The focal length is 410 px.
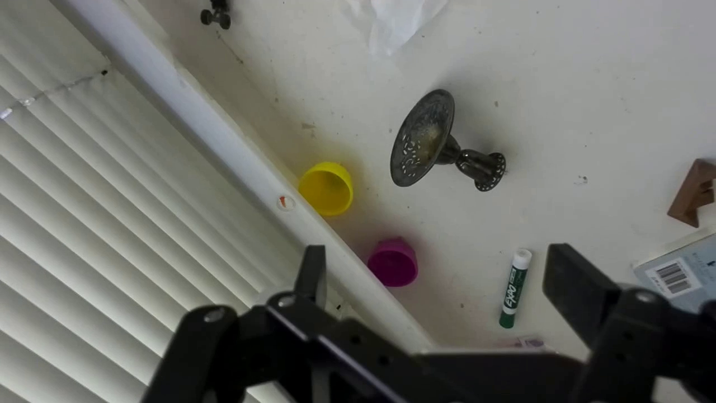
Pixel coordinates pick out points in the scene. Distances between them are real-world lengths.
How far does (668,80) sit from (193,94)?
1.355ft

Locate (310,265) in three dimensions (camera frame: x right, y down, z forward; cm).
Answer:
(-1.7, 2.1, 13.7)

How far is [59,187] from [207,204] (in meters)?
0.11

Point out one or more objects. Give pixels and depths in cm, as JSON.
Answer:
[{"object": "dark metal candle holder", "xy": [428, 143], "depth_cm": 38.0}, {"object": "white counter", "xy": [559, 122], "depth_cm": 39.0}, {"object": "magenta cup", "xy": [393, 262], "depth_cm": 50.9}, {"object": "book", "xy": [686, 273], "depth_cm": 43.6}, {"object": "yellow cup", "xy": [326, 190], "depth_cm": 46.5}]

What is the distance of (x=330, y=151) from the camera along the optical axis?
0.45 m

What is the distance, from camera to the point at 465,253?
1.616 feet

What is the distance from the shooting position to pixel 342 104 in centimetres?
42.1

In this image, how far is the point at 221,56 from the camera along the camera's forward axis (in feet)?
1.37

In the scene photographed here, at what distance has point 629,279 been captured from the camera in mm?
468

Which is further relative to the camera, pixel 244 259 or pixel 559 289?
pixel 244 259

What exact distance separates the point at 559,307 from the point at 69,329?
300 mm

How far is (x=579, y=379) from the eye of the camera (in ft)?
0.25

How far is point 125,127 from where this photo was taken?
357 mm

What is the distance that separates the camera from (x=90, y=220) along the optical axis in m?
0.31

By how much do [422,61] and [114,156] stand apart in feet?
0.92

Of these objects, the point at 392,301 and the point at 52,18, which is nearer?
the point at 52,18

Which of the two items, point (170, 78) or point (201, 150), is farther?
point (201, 150)

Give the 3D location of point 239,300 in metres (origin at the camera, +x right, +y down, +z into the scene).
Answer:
(-0.107, 0.085, 0.359)
